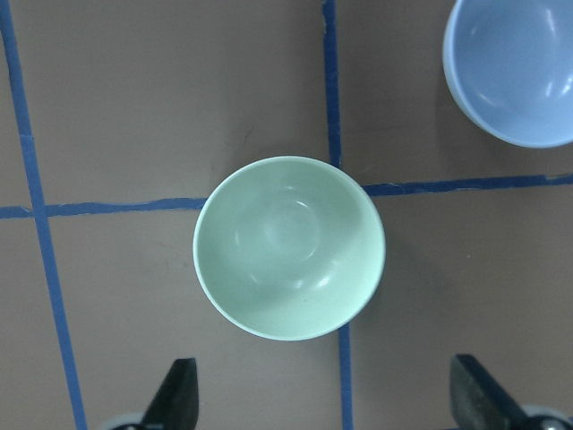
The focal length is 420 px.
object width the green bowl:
5 inches
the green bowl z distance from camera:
14 inches
